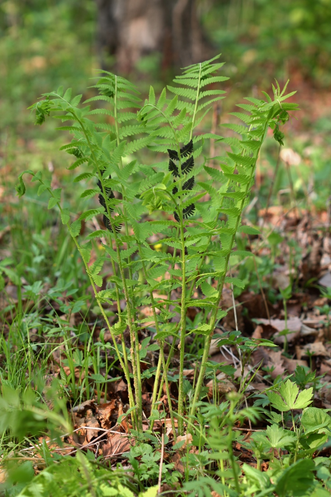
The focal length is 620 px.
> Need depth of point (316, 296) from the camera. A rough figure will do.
Around 145 cm.
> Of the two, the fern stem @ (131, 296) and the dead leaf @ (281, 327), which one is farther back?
The dead leaf.
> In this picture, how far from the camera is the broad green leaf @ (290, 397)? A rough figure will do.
Around 97 cm.
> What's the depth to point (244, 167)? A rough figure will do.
Around 91 cm.
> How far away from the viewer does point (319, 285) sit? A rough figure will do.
Around 147 cm.
